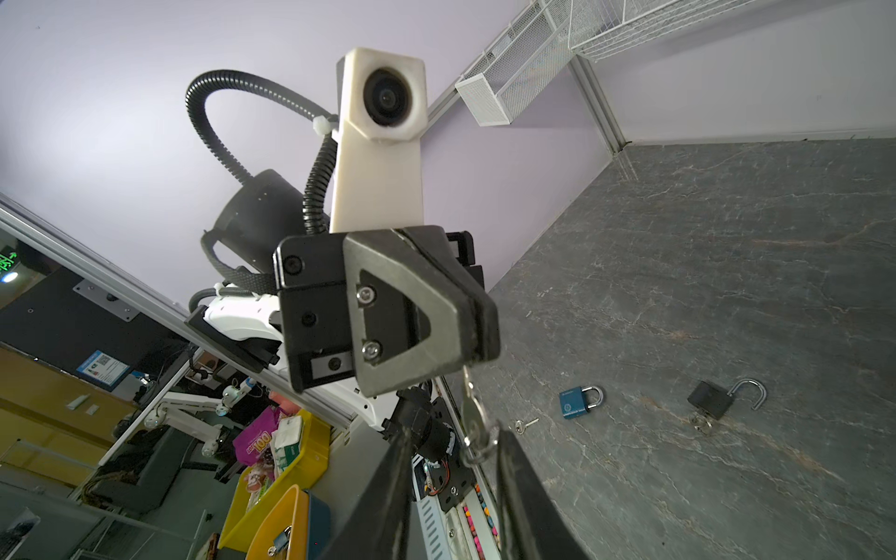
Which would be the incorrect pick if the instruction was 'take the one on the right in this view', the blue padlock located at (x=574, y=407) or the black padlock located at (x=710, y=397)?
the blue padlock
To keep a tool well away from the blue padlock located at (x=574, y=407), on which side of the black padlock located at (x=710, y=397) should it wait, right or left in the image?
right
